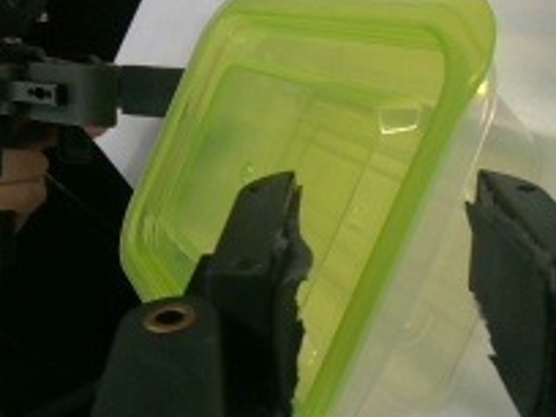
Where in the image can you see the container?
(320, 175)

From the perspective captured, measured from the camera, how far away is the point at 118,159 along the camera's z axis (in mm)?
439

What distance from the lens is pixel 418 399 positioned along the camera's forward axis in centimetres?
16.6

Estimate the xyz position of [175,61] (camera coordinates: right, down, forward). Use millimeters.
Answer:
(-67, -98, 400)

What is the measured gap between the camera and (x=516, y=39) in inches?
6.57

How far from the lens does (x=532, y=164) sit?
0.151 meters

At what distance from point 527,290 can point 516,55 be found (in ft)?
0.373

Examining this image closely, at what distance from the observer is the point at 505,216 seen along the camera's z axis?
0.084 metres

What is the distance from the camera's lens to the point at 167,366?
0.217 ft

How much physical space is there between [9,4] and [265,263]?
0.294m

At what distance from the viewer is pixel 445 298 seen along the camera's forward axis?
0.164 meters

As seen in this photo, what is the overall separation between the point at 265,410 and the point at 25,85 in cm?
20.7

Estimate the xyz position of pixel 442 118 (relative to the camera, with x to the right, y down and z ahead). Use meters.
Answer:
(0.033, -0.018, 0.114)

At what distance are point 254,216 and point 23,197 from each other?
24.9 cm

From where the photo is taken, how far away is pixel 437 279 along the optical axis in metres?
0.167
